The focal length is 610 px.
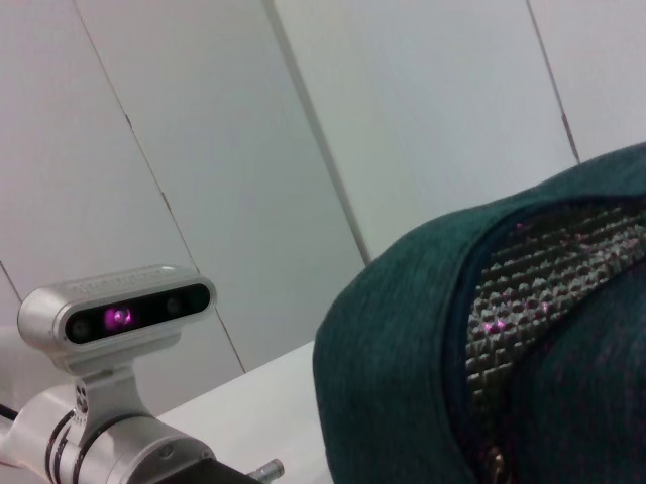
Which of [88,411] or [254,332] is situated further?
[254,332]

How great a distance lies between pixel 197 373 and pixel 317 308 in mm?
305

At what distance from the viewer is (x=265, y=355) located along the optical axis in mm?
1401

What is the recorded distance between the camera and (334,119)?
45.80 inches

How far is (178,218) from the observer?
1339mm

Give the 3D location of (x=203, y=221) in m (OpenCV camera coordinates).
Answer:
(-0.280, -0.051, 1.350)

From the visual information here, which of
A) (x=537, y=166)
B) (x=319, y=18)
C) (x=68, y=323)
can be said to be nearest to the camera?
(x=68, y=323)

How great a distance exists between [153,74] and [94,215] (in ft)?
1.070

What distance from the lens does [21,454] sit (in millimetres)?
325

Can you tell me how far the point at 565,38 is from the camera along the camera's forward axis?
0.540m

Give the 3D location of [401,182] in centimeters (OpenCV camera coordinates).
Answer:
(11.6, -10.2, 99.8)

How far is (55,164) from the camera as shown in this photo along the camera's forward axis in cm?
128.6

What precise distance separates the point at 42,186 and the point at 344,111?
662 millimetres

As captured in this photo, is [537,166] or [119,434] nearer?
[119,434]

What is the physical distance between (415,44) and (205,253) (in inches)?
29.36

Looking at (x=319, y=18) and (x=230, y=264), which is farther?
(x=230, y=264)

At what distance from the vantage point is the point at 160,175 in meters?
1.327

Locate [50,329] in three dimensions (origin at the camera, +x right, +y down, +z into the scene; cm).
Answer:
(-11.0, 3.4, 24.3)

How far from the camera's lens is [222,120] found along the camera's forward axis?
1.339 meters

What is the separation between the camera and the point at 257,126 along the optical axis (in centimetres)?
135.1

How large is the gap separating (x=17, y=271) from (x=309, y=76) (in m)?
0.724

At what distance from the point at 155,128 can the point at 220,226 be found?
0.249 m

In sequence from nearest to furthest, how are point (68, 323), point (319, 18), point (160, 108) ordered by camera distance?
point (68, 323), point (319, 18), point (160, 108)
